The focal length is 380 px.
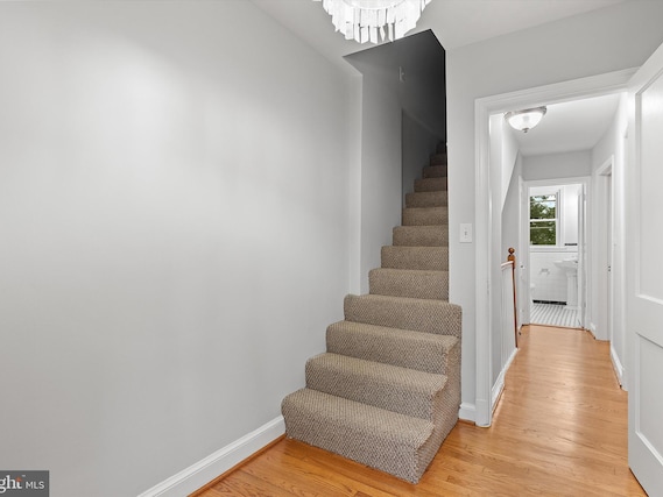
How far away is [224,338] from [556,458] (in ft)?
6.18

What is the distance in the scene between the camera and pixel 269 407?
2223 mm

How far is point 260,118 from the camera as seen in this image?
2.13 meters

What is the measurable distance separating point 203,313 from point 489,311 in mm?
1721

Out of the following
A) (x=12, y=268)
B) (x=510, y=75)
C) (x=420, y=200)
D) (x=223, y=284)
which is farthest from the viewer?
(x=420, y=200)

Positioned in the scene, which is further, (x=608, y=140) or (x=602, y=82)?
(x=608, y=140)

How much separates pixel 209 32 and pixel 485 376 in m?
2.49

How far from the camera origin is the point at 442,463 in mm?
1979

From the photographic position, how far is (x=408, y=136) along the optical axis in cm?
390

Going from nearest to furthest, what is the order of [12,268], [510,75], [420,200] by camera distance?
[12,268] < [510,75] < [420,200]

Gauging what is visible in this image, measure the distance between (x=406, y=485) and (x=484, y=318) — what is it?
1.07 m

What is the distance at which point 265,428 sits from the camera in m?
2.17

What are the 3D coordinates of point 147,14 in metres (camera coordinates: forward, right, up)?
(1.59, -0.76, 0.97)

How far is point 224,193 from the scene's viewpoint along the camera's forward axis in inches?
75.9

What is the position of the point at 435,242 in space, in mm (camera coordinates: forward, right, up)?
(3134, 870, 49)

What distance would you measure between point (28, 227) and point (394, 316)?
2038 millimetres

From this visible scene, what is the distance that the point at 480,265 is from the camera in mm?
2360

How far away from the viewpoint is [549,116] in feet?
11.9

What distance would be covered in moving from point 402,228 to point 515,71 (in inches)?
58.6

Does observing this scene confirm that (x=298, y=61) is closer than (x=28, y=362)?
No

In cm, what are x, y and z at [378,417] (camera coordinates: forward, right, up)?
(207, 26, -93)

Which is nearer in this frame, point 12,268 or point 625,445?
point 12,268

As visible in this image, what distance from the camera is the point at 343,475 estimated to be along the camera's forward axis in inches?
75.2
